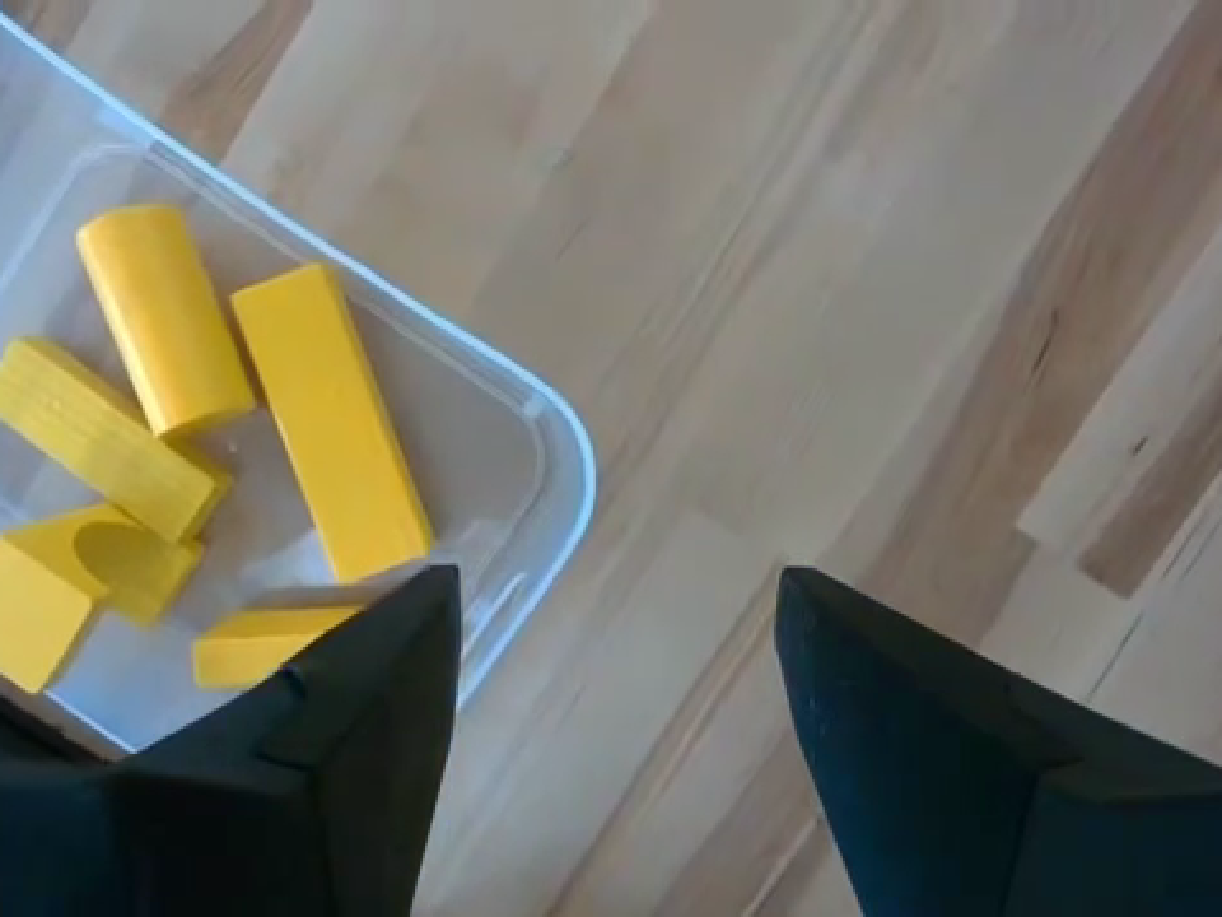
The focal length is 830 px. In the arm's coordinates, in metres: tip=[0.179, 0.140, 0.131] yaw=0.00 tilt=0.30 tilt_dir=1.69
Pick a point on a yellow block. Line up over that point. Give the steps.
Yellow block: at (294, 319)
Spot straight below the gripper: (609, 504)
Offset right in the image ≈ -0.091 m
Offset up in the image ≈ 0.055 m
Image right, in the arm's axes = (cos(yaw), sin(yaw)) = (cos(0.00), sin(0.00)) = (1.000, 0.000)
Image up, in the arm's axes = (-sin(yaw), cos(yaw)) = (0.000, 1.000)
Move = offset right × image right + offset up × image up = -0.091 × (1.000, 0.000) + 0.055 × (0.000, 1.000) = (-0.091, 0.055) m
Goal = tip + move = (0.179, 0.140) + (-0.091, 0.055) = (0.088, 0.195) m
Distance to move = √((-0.091)² + 0.055²) = 0.106 m
Lined up before moving (within 0.02 m)? 0.106 ≥ 0.02, so no
